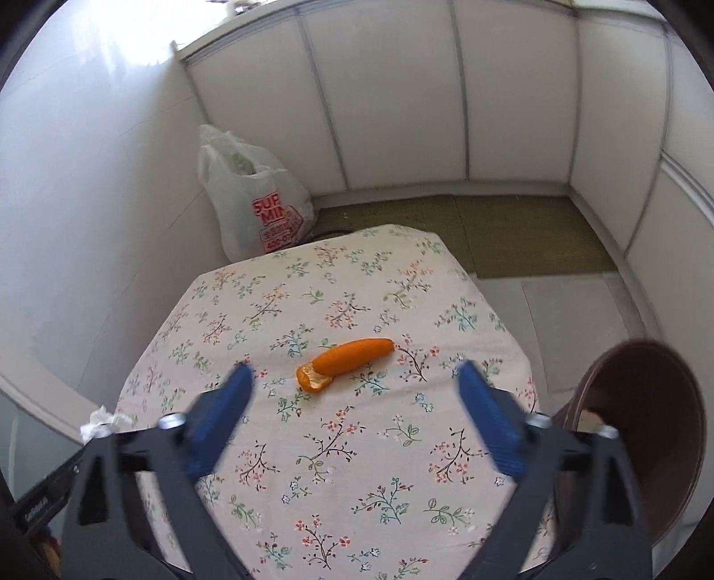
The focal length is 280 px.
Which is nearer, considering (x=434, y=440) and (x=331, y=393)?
(x=434, y=440)

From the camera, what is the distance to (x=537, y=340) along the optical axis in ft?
1.69

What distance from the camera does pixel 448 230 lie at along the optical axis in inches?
31.08

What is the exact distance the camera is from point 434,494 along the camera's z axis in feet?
0.62

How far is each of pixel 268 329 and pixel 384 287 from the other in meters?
0.16

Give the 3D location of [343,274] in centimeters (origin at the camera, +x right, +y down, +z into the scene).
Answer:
(-2.0, -2.4, 39.2)

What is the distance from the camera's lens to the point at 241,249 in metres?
0.79

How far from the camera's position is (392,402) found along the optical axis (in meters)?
0.26

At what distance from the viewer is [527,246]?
68.4 centimetres

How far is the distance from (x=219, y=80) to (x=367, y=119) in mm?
494

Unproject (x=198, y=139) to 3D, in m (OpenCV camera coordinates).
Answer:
(-0.501, -0.481, 0.668)

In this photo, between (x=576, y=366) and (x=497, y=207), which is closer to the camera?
(x=576, y=366)

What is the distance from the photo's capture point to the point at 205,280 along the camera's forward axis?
1.529ft

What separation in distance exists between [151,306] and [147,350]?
0.717 feet

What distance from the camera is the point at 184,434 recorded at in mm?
67

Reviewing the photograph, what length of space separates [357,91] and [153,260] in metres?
0.71

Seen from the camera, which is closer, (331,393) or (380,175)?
(331,393)

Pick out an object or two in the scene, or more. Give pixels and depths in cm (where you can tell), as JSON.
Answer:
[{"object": "brown bin", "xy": [647, 428]}, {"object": "orange peel", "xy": [346, 363], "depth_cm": 28.0}, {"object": "tissue", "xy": [102, 421]}]
